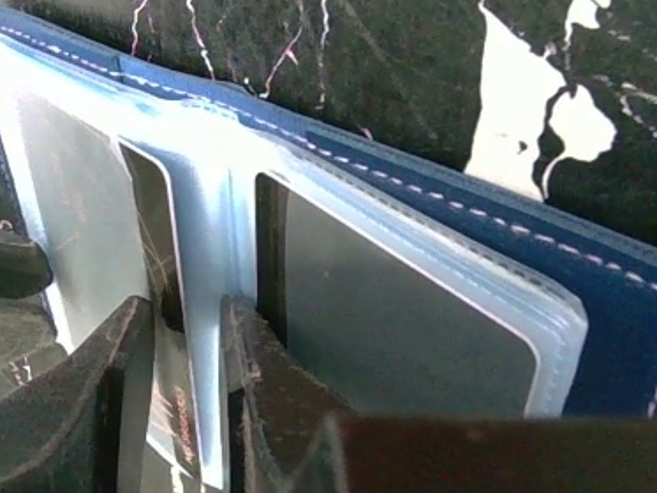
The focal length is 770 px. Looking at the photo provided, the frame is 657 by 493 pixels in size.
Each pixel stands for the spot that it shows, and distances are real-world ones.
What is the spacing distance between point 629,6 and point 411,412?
0.065 metres

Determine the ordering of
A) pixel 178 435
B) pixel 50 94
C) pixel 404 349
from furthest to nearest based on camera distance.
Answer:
pixel 178 435
pixel 50 94
pixel 404 349

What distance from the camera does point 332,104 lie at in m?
0.114

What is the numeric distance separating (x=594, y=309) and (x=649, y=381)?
0.010 m

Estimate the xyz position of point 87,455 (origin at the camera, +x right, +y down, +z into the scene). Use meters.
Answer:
(-0.029, 0.025, 0.088)

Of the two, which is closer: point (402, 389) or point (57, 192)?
point (402, 389)

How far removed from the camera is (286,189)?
0.119 metres

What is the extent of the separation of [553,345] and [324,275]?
0.123ft

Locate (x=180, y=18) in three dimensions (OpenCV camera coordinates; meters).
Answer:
(-0.025, -0.039, 0.126)

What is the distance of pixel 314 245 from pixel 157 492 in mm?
141

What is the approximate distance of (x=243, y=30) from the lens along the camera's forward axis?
0.388ft

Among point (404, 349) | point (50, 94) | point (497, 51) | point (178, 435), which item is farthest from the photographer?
point (178, 435)

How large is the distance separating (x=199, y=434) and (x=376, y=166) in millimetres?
92

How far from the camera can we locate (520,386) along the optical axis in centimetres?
10.3

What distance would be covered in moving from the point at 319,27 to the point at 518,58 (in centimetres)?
3.0

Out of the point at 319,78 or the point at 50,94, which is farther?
the point at 50,94

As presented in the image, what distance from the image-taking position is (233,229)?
5.24 inches

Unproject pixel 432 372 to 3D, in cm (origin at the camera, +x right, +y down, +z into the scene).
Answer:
(1.4, 1.8, 11.3)

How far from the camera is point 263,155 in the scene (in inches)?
4.68

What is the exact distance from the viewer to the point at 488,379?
4.19 inches

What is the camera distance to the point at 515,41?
9.2 cm

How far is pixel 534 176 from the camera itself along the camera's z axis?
0.324ft

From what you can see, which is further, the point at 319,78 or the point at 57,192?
the point at 57,192
